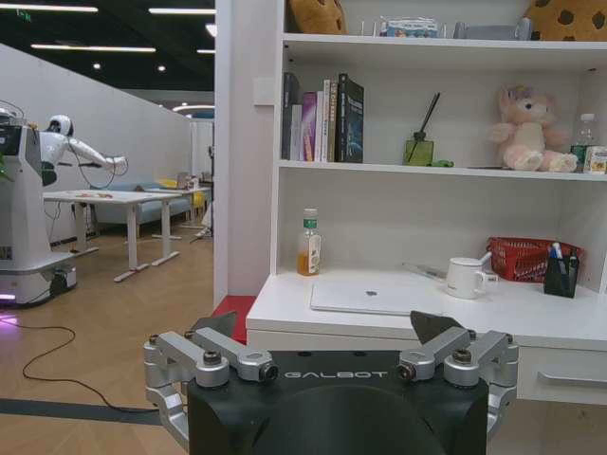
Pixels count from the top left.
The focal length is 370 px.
Camera-wise, the white cup at (469,282) or the red basket at (519,260), which is closer? The white cup.
Could you tell me how far apart the black pen holder at (560,282) and the red basket at (519,260) really are? About 0.133 m.
From where this photo was taken, how far away is the small box at (593,156)? About 1.066 m.
What does the black pen holder at (560,282) measure lengthwise? About 0.107 m.
